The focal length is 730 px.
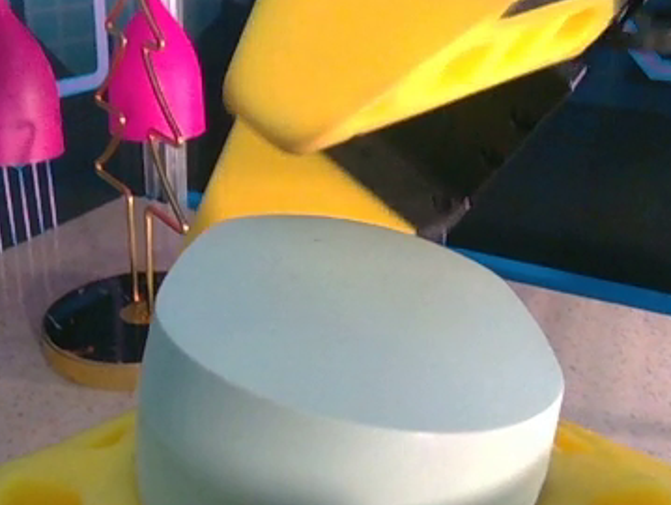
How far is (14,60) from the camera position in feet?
1.67

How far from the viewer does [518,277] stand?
75.3 cm

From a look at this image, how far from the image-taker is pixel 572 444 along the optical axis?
0.08 meters

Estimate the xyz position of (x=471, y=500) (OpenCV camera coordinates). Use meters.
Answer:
(0.012, 0.021, 0.063)

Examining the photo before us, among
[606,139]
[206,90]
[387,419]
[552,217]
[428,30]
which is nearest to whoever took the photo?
[387,419]

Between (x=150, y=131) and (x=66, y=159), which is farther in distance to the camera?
(x=66, y=159)

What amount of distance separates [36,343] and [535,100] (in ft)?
1.68

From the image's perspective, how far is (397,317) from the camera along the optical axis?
0.252 feet

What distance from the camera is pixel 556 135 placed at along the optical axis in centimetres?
70.7

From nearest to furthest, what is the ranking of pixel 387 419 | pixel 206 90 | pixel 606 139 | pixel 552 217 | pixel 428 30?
pixel 387 419
pixel 428 30
pixel 606 139
pixel 552 217
pixel 206 90

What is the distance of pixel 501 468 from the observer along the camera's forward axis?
65mm

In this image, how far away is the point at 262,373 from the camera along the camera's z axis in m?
0.07

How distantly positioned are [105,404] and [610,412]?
1.164 feet

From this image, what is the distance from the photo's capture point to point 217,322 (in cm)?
7.1

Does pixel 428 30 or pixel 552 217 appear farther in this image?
pixel 552 217

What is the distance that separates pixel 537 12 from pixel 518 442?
0.06 m

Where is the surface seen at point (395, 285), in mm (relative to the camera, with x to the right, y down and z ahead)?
(7, 4, 83)

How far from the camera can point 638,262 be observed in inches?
28.28

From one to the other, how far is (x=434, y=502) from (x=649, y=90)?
67.7 centimetres

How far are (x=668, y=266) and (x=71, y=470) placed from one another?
0.72 metres

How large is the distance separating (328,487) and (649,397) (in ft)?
1.78

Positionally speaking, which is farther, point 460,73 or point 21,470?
point 460,73

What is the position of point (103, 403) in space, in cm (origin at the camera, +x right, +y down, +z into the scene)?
(-16.2, 10.4, 51.6)
